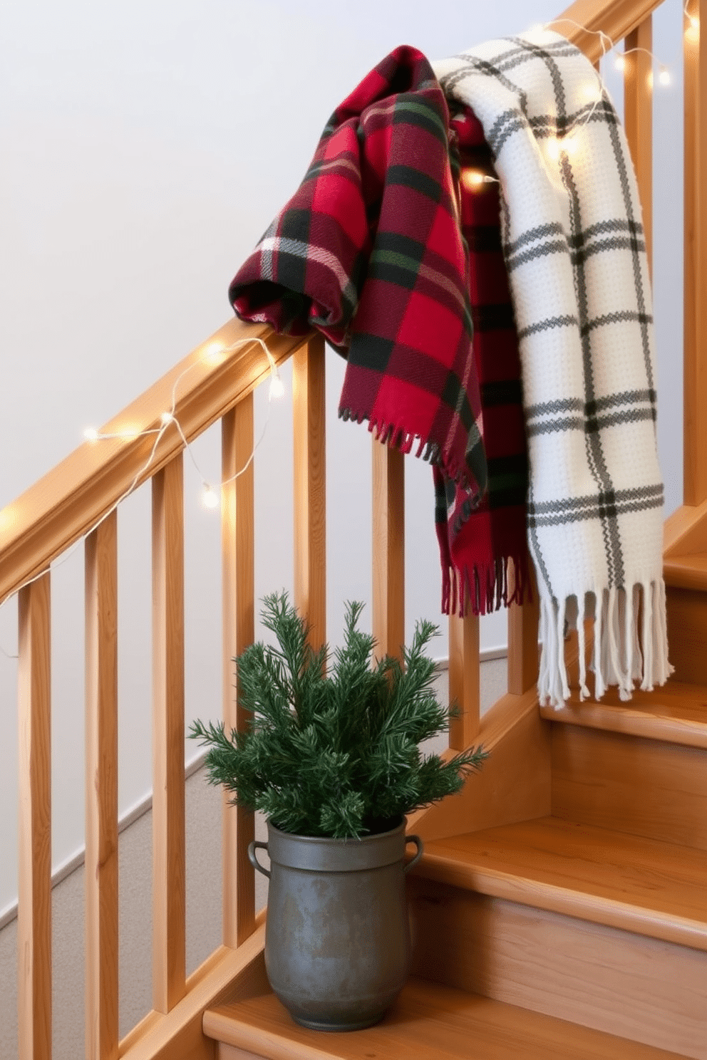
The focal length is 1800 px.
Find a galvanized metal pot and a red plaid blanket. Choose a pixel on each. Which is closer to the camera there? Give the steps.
Galvanized metal pot: pixel (337, 925), depth: about 224.6 cm
Red plaid blanket: pixel (502, 408), depth: about 248.6 cm
Compare the depths: 224.6 < 248.6
Closer: galvanized metal pot
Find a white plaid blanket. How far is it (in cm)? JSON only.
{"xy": [576, 354], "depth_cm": 242.5}
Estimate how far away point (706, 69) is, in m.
2.874
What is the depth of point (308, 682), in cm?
229.4
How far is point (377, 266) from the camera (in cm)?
229.4
